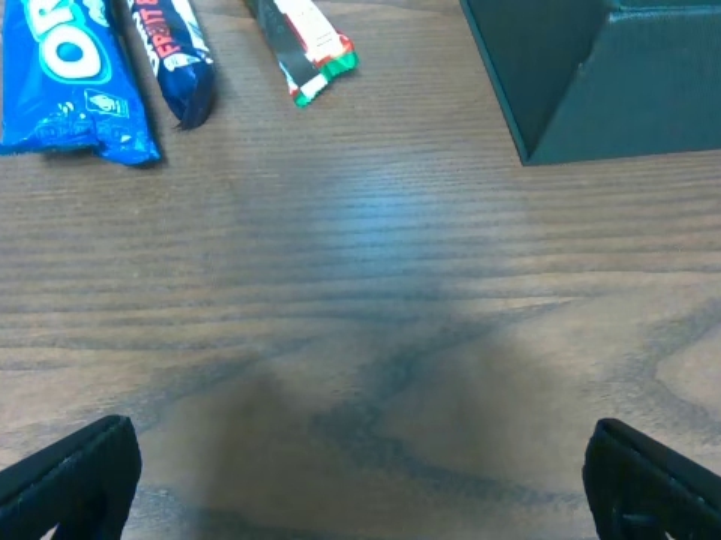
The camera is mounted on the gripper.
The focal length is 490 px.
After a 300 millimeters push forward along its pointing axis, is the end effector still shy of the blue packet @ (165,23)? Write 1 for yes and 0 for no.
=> 0
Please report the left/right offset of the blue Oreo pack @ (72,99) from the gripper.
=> 114 millimeters to the left.
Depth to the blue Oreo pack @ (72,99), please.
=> 195 millimeters.
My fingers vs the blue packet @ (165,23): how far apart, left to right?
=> 86 millimeters to the left.
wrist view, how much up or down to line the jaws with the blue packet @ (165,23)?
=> 77 millimeters up.
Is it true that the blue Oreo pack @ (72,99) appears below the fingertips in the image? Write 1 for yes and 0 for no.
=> 0.
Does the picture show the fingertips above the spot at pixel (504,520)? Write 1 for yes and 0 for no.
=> 1.
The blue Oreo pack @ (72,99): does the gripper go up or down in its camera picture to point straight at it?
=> Up.
